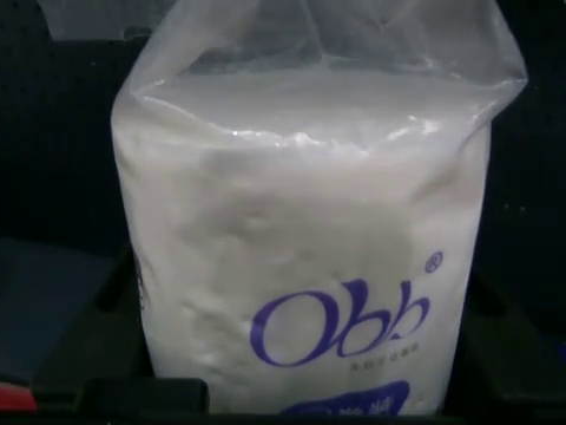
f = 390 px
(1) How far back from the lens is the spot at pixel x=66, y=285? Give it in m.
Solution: 0.372
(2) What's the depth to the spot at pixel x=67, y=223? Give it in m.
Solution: 0.419
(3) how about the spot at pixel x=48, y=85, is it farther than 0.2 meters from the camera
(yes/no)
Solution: yes
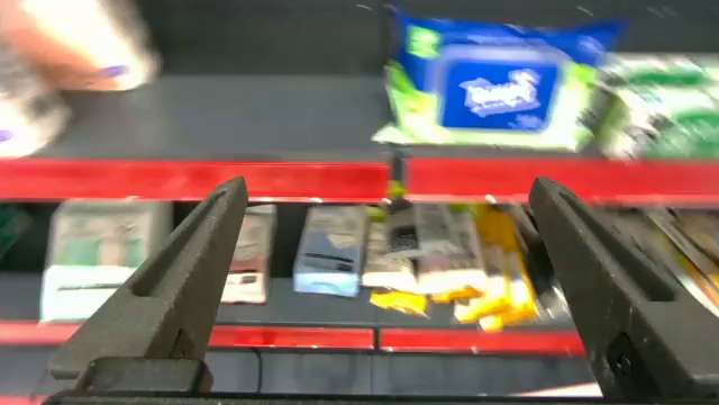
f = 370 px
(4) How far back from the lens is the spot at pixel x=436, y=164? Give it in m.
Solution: 0.335
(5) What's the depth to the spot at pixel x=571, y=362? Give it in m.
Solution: 0.913
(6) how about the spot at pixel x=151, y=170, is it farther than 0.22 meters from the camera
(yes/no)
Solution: yes
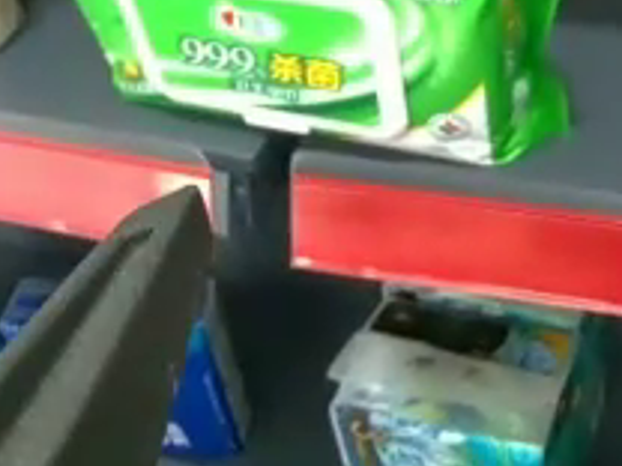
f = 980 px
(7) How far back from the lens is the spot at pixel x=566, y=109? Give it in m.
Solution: 0.418
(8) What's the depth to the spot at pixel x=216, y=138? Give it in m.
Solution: 0.430
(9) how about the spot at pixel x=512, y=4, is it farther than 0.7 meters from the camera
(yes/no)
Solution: no
